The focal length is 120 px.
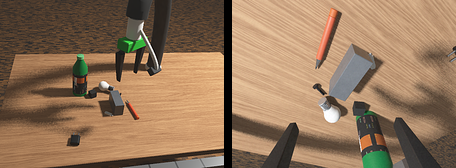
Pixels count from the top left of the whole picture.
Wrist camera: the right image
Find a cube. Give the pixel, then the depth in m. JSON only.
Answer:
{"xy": [358, 108], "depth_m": 0.321}

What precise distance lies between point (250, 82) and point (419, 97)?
1.434 ft

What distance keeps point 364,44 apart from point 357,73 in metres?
0.071

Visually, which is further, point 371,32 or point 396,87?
point 396,87

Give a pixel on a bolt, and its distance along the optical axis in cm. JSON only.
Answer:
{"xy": [318, 88], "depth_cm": 30.1}

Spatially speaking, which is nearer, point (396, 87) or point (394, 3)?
point (394, 3)

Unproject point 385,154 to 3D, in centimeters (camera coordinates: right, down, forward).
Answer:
(9.0, 15.4, 26.5)

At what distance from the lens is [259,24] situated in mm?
224

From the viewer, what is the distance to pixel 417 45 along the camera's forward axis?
0.260 metres

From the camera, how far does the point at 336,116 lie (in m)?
0.315

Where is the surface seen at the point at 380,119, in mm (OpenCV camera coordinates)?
(117, 113, 393)

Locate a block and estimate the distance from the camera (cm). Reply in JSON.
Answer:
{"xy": [349, 72], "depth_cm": 22.4}

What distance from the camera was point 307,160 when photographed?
1.710 feet

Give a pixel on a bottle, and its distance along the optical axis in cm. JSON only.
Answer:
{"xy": [373, 146], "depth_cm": 27.8}

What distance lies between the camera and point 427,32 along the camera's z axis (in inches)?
9.69

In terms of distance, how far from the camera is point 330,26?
0.718 ft

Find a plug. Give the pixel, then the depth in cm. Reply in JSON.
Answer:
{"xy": [372, 58], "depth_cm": 26.5}

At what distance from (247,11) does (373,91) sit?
303 mm

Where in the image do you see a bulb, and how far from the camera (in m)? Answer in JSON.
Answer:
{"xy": [329, 110], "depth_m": 0.309}

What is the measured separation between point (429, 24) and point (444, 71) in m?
0.136

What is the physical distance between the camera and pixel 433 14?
22.8cm

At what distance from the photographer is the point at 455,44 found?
263 mm
